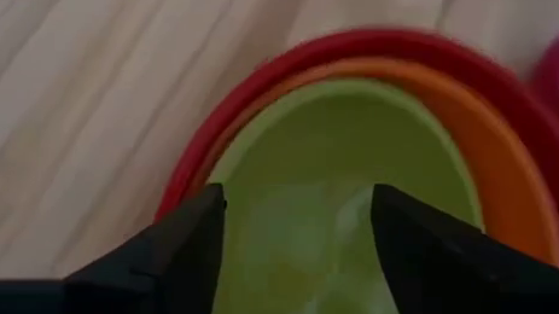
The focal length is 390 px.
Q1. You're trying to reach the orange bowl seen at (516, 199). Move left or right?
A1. Right.

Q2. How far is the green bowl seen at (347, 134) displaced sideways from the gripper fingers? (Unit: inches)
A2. 1.4 inches to the right.

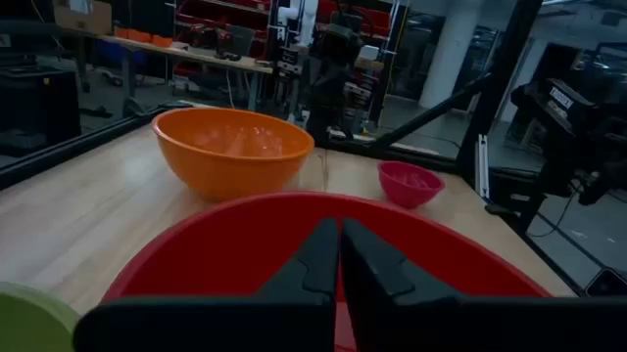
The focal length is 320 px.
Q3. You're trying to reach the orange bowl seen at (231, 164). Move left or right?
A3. Left.

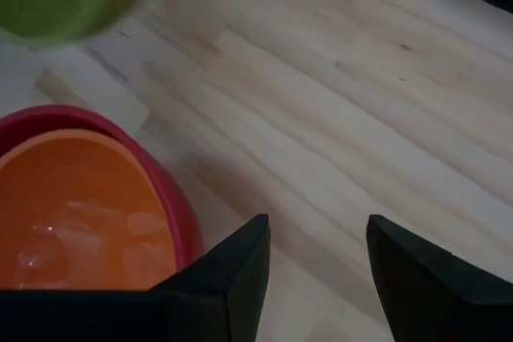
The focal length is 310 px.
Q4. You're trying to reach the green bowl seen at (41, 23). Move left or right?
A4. Left.

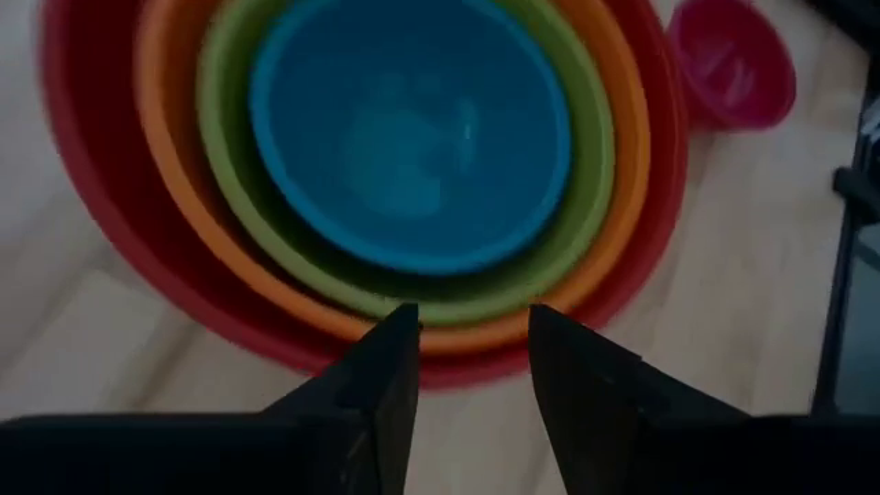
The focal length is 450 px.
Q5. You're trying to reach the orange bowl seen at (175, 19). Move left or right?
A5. Left.

